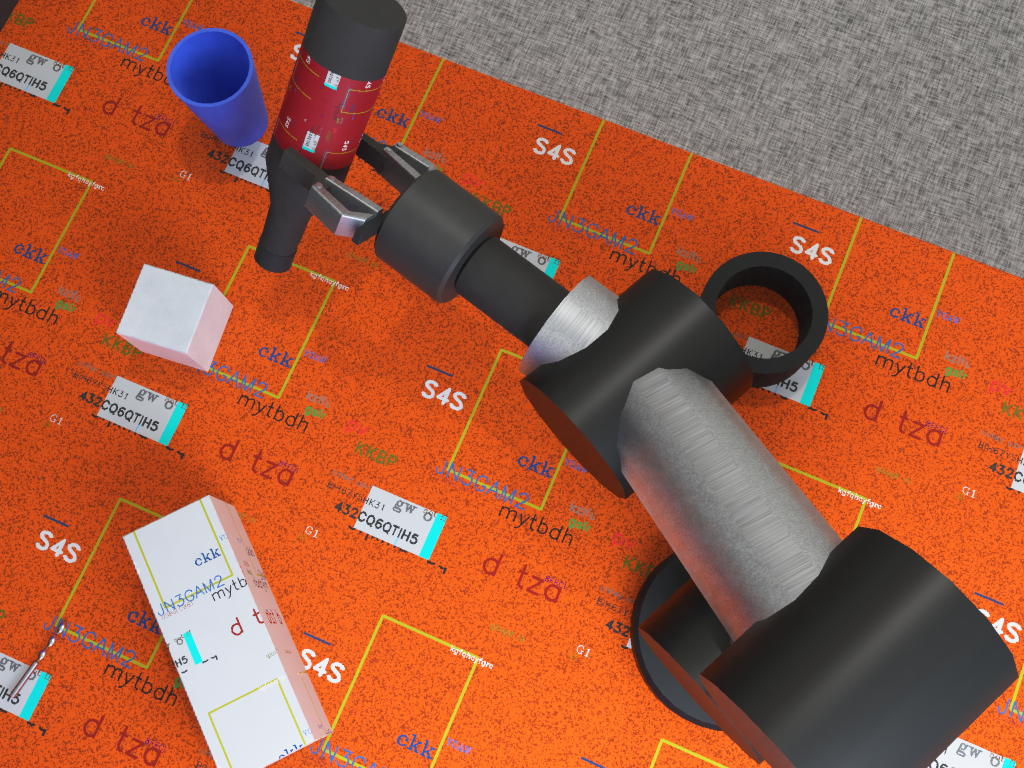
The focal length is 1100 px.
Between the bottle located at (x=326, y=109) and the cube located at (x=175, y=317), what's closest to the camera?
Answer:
The bottle.
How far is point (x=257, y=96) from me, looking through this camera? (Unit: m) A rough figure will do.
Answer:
0.91 m.
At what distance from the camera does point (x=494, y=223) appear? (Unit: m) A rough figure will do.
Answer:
0.76 m.
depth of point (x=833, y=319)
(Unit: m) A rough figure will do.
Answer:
0.91 m.
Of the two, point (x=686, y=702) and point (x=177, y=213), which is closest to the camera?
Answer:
Point (x=686, y=702).
